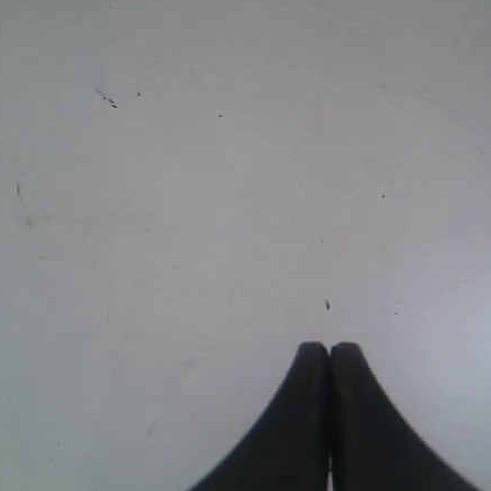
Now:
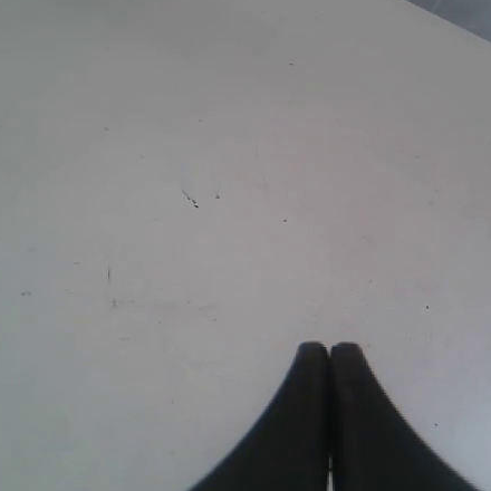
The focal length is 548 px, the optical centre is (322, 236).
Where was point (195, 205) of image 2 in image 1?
[114, 106]
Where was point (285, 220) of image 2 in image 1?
[220, 115]
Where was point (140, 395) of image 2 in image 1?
[68, 315]
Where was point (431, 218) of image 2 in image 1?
[383, 102]
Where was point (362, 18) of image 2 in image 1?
out of view
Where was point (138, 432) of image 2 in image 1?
[70, 353]
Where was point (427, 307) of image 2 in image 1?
[383, 197]
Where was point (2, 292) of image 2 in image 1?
out of view
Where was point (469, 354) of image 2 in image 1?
[427, 240]
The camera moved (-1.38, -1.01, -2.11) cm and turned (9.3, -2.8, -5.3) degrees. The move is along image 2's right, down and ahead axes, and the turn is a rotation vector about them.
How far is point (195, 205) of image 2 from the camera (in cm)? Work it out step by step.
In image 1: (114, 106)
Lens distortion: small
Without the rotation = (114, 106) rotated by (-9.3, 2.8, 5.3) degrees = (157, 182)
Parallax in x = 157 - 195 = -38 px
Pixels from centre = 157 - 322 = -165 px
Depth = (focal length · move right - pixels from centre · move ahead) / parallax = (548 · (-1.38) - (-165) · (-2.11)) / (-38) = (-756.24 - 348.15) / (-38) = -1104.39 / (-38) = 29.1 cm
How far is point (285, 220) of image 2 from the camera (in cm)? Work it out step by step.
In image 1: (220, 115)
Lens distortion: small
Without the rotation = (220, 115) rotated by (-9.3, 2.8, 5.3) degrees = (257, 199)
Parallax in x = 257 - 285 = -28 px
Pixels from centre = 257 - 322 = -65 px
Depth = (focal length · move right - pixels from centre · move ahead) / parallax = (548 · (-1.38) - (-65) · (-2.11)) / (-28) = (-756.24 - 137.15) / (-28) = -893.39 / (-28) = 31.9 cm
